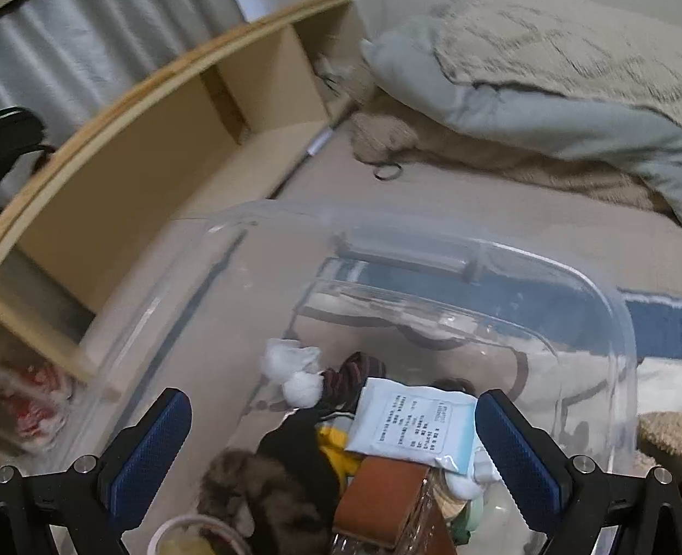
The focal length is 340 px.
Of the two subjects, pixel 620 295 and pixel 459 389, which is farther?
pixel 620 295

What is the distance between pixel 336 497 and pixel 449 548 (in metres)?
0.089

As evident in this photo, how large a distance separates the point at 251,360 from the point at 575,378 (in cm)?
36.1

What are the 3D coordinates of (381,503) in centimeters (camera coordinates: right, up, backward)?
(2.7, -14.8, -18.4)

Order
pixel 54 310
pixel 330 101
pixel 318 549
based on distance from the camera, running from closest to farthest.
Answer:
pixel 318 549
pixel 54 310
pixel 330 101

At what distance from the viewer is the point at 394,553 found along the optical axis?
0.167m

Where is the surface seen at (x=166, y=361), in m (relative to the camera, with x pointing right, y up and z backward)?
(-0.262, -0.124, -0.444)

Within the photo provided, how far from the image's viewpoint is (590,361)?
0.255 meters

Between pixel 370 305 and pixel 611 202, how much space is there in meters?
0.425

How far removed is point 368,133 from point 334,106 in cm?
25.7

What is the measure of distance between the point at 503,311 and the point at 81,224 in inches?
28.16

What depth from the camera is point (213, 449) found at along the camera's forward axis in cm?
32.6

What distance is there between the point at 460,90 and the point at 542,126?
13.3cm

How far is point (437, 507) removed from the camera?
0.622 feet

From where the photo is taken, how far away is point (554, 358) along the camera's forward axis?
0.897 feet

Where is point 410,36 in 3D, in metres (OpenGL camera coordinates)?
(0.117, 0.407, -0.453)

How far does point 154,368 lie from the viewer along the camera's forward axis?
0.431m

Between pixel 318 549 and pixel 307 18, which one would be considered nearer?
pixel 318 549

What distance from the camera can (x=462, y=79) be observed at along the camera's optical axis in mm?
431

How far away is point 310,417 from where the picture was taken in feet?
0.790

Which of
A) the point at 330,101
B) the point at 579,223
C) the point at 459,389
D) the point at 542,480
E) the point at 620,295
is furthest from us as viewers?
the point at 330,101

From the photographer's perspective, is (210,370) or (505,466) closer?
(505,466)

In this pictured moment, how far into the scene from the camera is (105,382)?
1.209 ft
